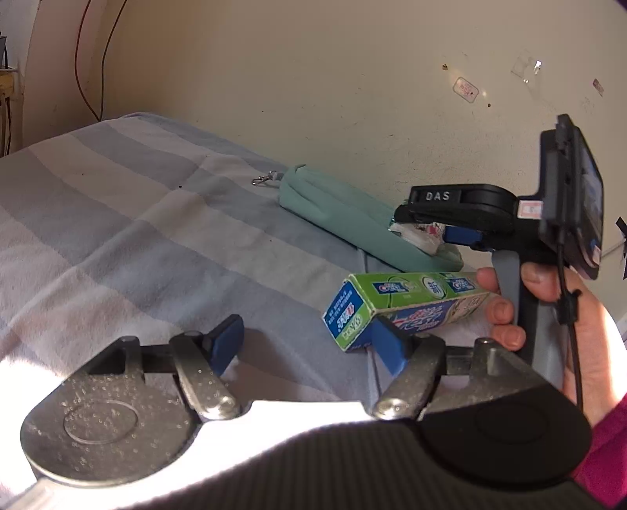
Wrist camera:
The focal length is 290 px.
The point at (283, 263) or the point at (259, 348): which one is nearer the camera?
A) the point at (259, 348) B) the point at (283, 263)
A
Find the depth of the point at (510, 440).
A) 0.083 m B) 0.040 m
B
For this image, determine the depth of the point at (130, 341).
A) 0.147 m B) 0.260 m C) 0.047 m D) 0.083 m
D
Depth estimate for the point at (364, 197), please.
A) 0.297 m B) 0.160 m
A
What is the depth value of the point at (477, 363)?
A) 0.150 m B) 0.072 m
B
